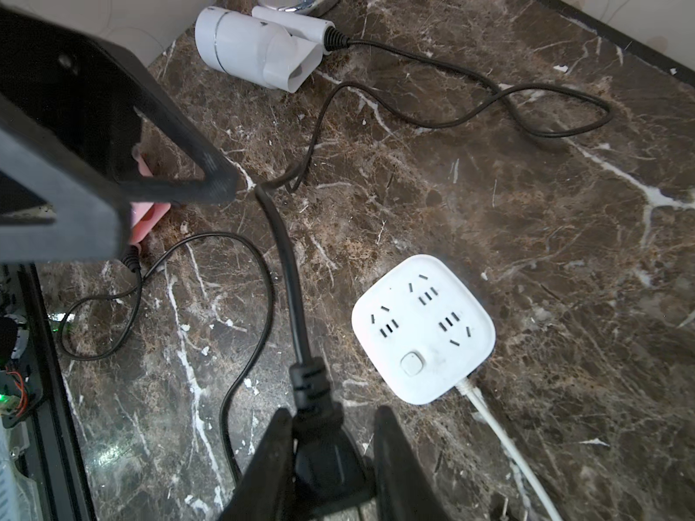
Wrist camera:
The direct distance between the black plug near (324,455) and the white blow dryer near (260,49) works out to 0.38 m.
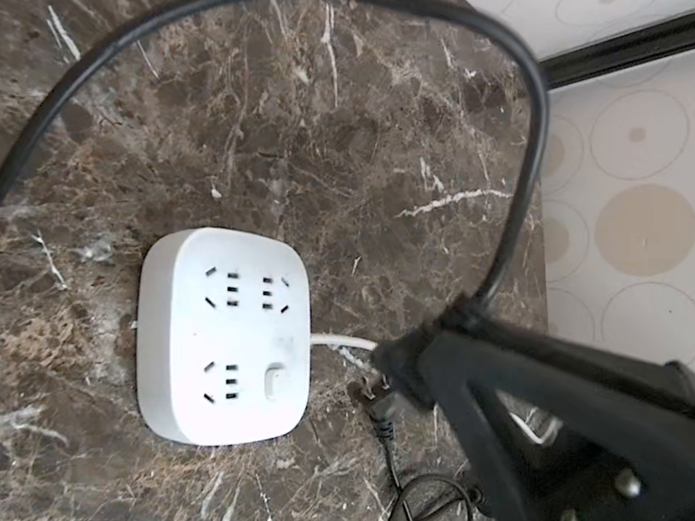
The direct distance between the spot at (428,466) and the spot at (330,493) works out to 0.13 m.
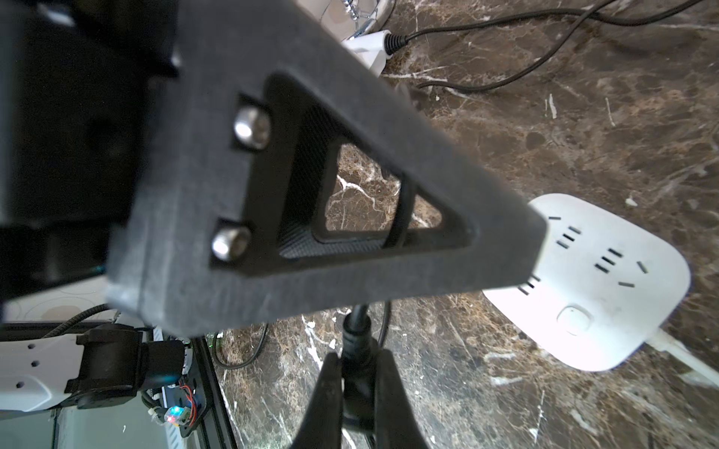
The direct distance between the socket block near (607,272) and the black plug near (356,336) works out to 0.19 m.
